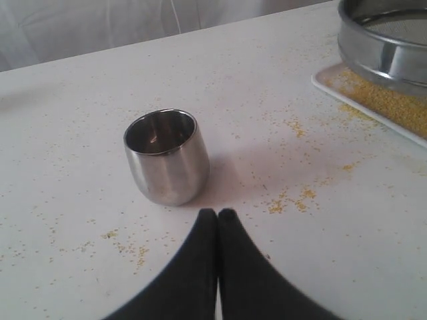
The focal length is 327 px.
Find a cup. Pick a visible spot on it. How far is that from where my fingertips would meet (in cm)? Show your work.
Where the fingertips would meet: at (217, 232), depth: about 12.0 cm
Cup: at (167, 160), depth: about 27.1 cm
Ahead = object depth - fingertip depth = 27.1 - 12.0 = 15.1 cm
Right of the fingertips: about -3.9 cm
Down from the fingertips: about -2.0 cm
Distance = sqrt(ahead^2 + right^2 + down^2) = sqrt(15.1^2 + (-3.9)^2 + (-2.0)^2) = 15.7 cm
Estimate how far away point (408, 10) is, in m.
0.456
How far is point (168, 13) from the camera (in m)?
0.733
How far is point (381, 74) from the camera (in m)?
0.334
